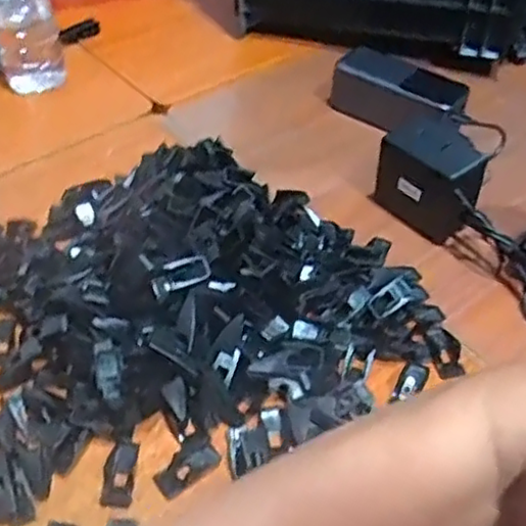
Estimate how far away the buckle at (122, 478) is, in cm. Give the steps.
Opposite edges: (124, 439), (115, 508)
Physical span ≈ 4.3 cm
Span in pixels = sqrt((124 - 115)^2 + (508 - 439)^2) = 70 px
Focal length ≈ 680 px
Distance from the camera = focal length * physical span / span in pixels = 680 * 4.3 / 70 = 41.8 cm
